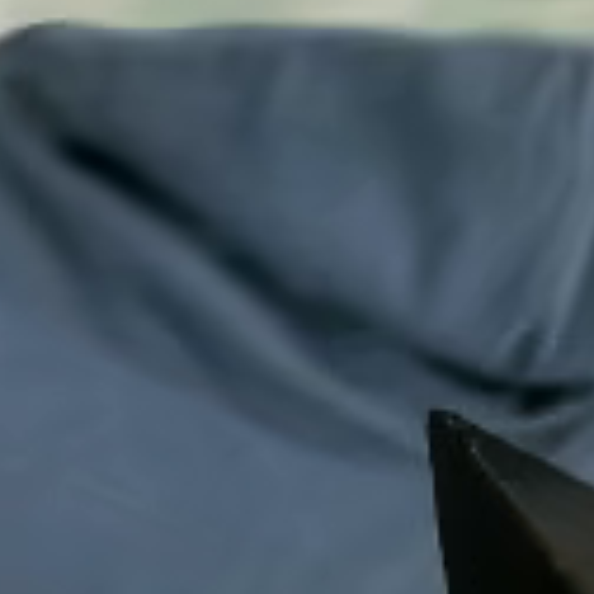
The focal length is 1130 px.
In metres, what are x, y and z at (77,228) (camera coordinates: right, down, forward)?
(-0.047, -0.015, 0.239)

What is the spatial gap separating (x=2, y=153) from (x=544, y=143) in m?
0.14

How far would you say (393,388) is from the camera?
0.29 meters

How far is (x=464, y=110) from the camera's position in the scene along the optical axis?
282mm

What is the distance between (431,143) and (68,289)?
0.10 m

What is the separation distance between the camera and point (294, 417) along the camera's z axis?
0.28 meters

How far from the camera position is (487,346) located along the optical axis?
29.3 cm

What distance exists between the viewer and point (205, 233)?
0.25 m

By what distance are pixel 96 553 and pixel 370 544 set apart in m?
0.08

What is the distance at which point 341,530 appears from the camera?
295 mm

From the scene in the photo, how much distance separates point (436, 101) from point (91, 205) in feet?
0.30

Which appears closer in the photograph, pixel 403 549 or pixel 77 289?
pixel 77 289

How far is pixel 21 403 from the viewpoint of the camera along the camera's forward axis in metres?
0.24

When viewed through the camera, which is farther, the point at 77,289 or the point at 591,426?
the point at 591,426

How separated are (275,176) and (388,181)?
0.03 metres

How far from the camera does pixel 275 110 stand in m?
0.26

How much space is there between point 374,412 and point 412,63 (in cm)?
8.6

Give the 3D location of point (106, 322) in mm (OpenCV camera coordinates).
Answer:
(-42, 6, 249)

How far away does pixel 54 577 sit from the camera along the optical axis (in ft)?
0.84

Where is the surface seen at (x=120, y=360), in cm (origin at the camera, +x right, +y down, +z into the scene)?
(-4.0, 1.4, 25.3)
